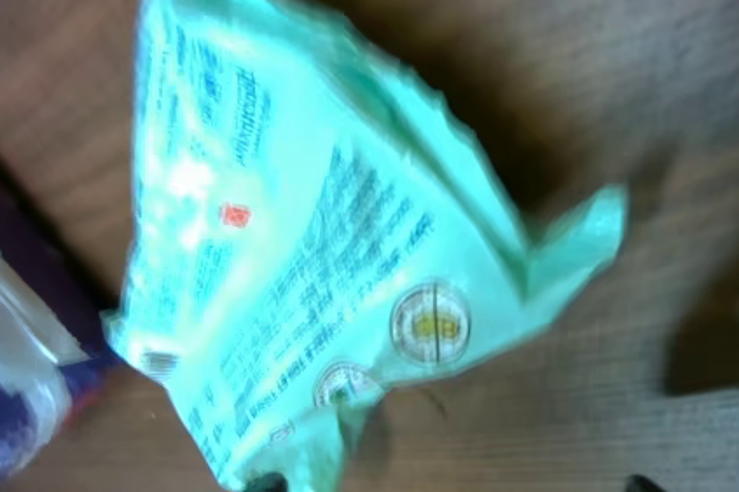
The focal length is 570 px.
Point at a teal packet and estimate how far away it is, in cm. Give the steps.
Position in the image: (341, 273)
Endpoints: (140, 43), (456, 372)
Apparent span = sqrt((456 - 140)^2 + (372 - 43)^2) = 456 px
True span: about 7.0 cm
Distance from the camera = focal length * true span / apparent span = 570 * 7.0 / 456 = 8.8 cm
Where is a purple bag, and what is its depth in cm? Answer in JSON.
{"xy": [4, 355], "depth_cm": 15.6}
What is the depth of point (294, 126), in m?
0.08
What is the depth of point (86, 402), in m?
0.24
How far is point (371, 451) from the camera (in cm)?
16.1
